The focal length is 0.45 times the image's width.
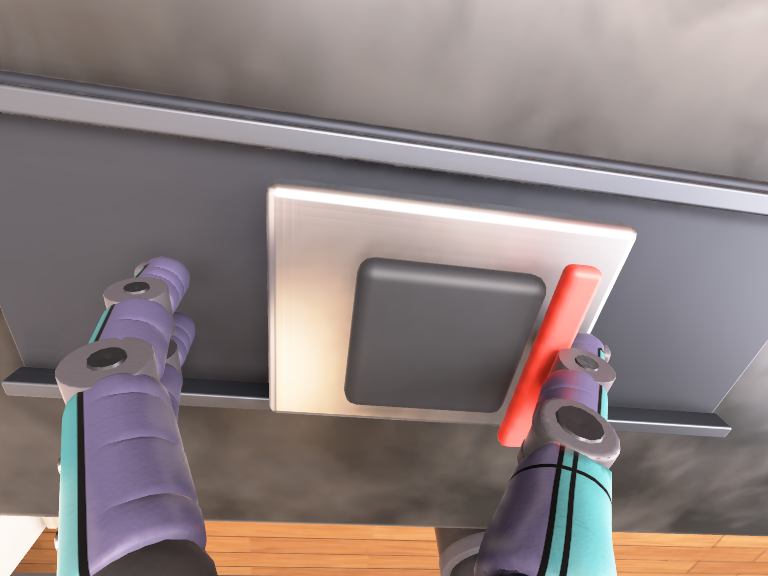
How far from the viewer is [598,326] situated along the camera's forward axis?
12.4cm

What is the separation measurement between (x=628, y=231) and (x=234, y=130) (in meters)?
0.10

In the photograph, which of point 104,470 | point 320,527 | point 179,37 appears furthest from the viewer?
point 320,527

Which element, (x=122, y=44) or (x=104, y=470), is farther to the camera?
(x=122, y=44)

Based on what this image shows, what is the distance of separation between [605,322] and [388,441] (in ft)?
0.32

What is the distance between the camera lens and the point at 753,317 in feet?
0.41

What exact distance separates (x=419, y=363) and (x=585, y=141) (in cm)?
7.9

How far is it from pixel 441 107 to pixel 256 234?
0.06 metres

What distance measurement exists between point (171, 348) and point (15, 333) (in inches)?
3.08

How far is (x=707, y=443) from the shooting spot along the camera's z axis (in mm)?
169

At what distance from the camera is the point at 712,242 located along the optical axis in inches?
4.36

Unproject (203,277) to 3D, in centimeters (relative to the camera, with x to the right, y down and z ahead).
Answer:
(-5.4, -0.3, 10.8)

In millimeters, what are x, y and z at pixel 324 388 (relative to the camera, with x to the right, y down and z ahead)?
(-17, 29, 104)

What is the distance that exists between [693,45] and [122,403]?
0.476 ft

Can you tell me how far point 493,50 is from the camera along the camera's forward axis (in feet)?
0.30

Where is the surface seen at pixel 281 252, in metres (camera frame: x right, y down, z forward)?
(-0.024, -0.008, 0.084)

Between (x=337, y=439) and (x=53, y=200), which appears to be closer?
(x=53, y=200)

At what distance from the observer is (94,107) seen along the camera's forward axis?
7.9cm

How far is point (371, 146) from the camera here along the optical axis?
0.281 feet

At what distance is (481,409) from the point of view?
0.329ft

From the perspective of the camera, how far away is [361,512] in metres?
0.18

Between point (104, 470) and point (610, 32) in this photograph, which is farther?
point (610, 32)

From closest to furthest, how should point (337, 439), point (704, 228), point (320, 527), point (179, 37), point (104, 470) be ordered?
point (104, 470)
point (179, 37)
point (704, 228)
point (337, 439)
point (320, 527)
